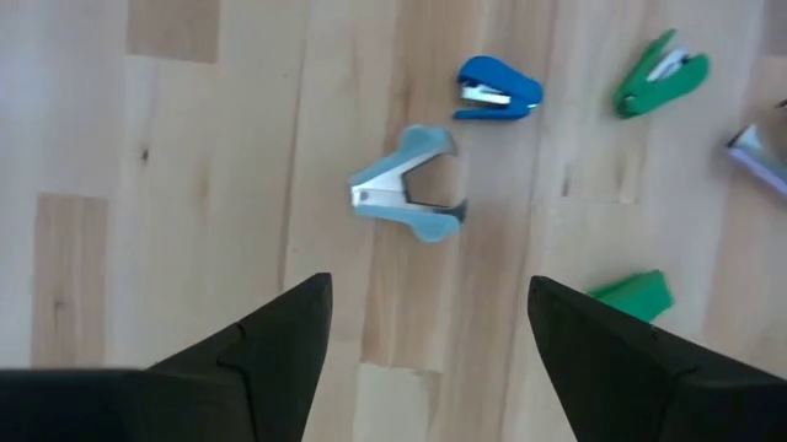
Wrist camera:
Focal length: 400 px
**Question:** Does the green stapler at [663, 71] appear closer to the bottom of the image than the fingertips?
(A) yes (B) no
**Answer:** (B) no

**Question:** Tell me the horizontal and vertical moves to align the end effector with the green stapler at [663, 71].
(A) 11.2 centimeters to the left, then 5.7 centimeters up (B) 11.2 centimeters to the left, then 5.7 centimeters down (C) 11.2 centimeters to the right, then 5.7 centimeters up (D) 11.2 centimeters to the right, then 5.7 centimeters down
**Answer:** (C) 11.2 centimeters to the right, then 5.7 centimeters up

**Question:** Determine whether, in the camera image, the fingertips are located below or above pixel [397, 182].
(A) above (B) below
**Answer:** (B) below

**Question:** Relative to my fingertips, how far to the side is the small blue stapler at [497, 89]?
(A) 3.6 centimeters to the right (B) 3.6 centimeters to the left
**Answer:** (A) 3.6 centimeters to the right

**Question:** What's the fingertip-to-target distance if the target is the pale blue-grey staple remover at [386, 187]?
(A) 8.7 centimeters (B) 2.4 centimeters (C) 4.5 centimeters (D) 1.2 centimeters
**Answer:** (A) 8.7 centimeters

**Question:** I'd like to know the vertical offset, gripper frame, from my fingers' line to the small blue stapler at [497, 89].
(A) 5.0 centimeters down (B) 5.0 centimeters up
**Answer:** (B) 5.0 centimeters up

